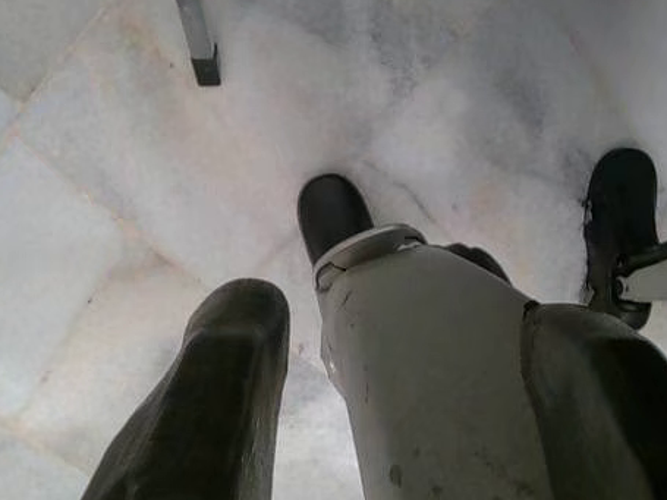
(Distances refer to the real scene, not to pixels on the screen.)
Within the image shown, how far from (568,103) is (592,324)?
58.7cm

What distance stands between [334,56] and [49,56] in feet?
0.903

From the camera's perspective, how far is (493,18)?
591 millimetres

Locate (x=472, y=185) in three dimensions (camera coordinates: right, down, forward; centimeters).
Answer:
(14.6, -6.7, 62.1)

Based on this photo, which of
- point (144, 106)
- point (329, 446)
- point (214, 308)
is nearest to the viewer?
point (214, 308)

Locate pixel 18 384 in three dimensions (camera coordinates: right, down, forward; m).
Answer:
(-0.334, 0.143, 0.638)

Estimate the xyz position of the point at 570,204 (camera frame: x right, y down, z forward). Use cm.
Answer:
(25.4, -4.9, 62.9)

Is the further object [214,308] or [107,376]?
[107,376]

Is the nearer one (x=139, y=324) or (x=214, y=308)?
(x=214, y=308)

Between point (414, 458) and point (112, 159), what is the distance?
1.811 feet

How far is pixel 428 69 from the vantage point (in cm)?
59.8

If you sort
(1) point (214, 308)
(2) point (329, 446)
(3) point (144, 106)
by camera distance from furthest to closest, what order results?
(2) point (329, 446) → (3) point (144, 106) → (1) point (214, 308)

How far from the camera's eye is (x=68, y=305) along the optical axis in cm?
62.4

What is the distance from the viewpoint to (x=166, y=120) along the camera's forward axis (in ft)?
1.951

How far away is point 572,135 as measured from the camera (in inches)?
24.24

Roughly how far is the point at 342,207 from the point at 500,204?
174mm

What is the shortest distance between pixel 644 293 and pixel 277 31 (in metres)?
0.427

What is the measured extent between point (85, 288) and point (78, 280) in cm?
1.0

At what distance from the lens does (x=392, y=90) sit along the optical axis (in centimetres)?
60.0

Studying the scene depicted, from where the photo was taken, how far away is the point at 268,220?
0.617 meters

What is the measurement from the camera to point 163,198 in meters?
0.608

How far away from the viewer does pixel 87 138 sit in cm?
59.5
